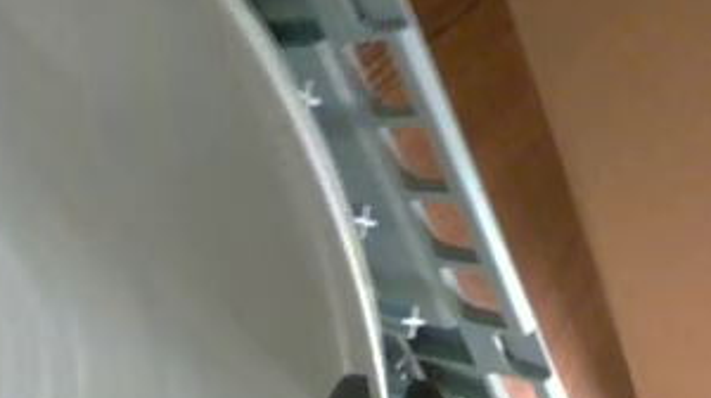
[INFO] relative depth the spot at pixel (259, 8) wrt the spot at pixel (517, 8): -17.3 centimeters.
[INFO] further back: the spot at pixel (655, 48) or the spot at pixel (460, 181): The spot at pixel (655, 48).
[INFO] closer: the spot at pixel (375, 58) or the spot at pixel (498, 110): The spot at pixel (375, 58).
